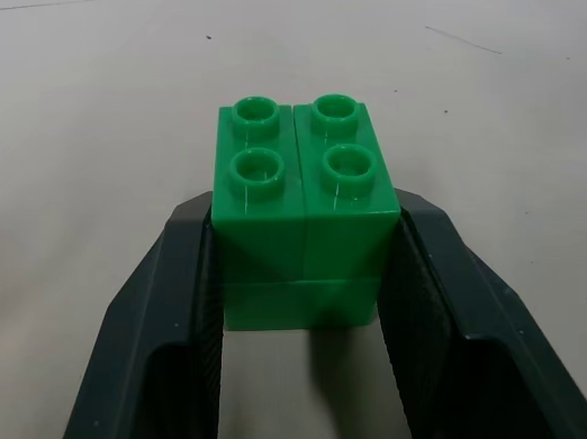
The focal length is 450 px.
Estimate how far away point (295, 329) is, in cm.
9.3
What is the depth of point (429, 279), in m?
0.06
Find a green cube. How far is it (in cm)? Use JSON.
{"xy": [297, 201], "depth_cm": 7.6}
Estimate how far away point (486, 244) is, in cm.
11.2
